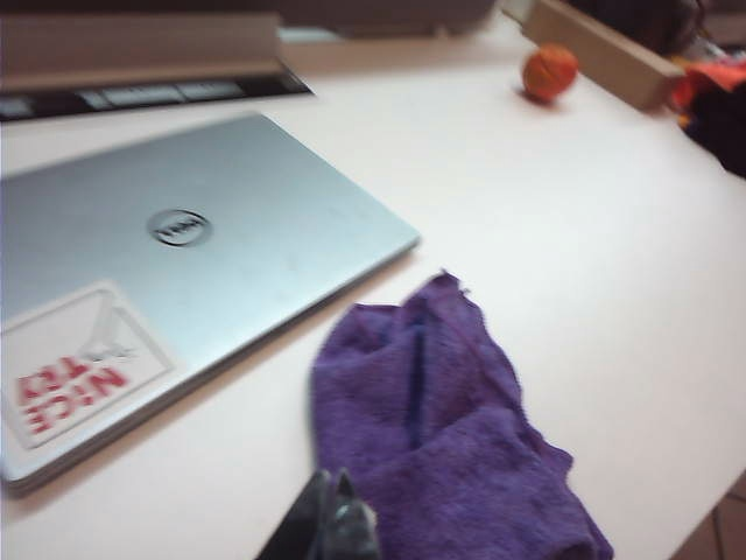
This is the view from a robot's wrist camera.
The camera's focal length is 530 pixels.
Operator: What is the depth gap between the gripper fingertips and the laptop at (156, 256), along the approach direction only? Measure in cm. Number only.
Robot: 27.0
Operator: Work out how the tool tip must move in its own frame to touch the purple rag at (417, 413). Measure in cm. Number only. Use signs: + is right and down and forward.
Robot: [2.9, 14.6, 17.7]
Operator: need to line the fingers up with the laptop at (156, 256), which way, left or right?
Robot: left
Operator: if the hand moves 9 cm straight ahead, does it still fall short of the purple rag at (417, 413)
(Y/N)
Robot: Y
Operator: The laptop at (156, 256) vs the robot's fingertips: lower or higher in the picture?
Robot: higher
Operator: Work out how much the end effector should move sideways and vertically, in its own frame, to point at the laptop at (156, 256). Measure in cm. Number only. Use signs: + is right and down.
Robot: [-15.3, 8.6]
